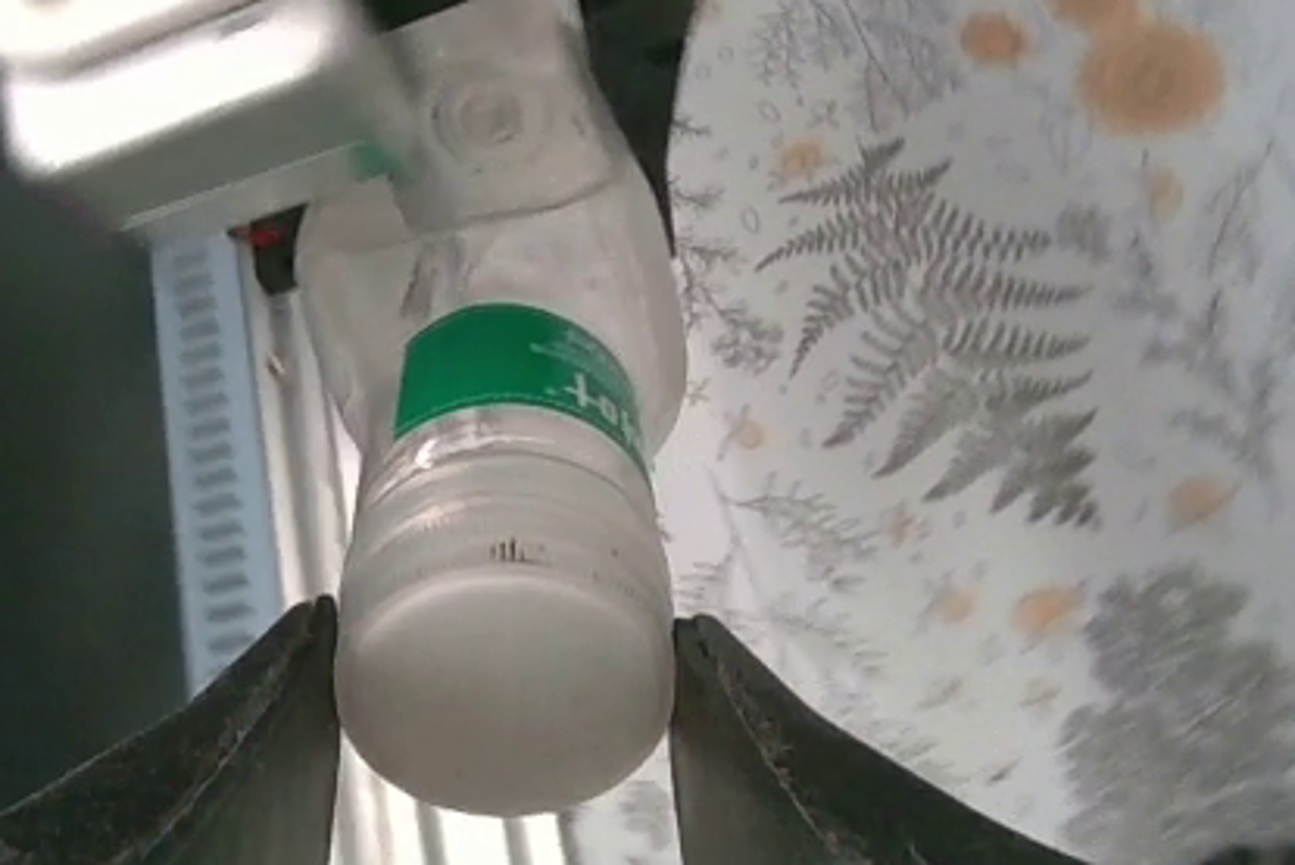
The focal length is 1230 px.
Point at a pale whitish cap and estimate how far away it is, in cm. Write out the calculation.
Position in the image: (507, 660)
Edges: (505, 457), (505, 816)
Apparent span = 816 - 457 = 359 px
Actual span ≈ 4.3 cm
Depth = focal length × actual span / apparent span = 1230 × 4.3 / 359 = 14.7 cm
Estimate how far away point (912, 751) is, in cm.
38.9
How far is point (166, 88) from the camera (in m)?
0.129
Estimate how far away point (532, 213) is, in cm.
19.8
